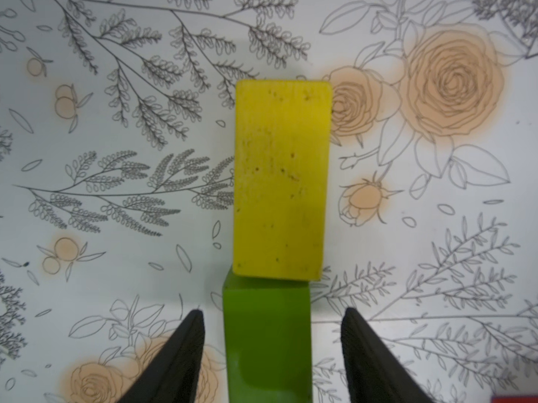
distance from camera to the green block at [266, 306], in cm? No need to be exact. Digits only.
8
How far off is the yellow block at [283, 111] from whoever took this picture, in cm? No need to be exact. Digits only.
8
wrist cam: the yellow block at [283, 111] above or below the jaws' center line, how far
Measure in cm. No need to be exact. Digits only. Positive means down.
-7
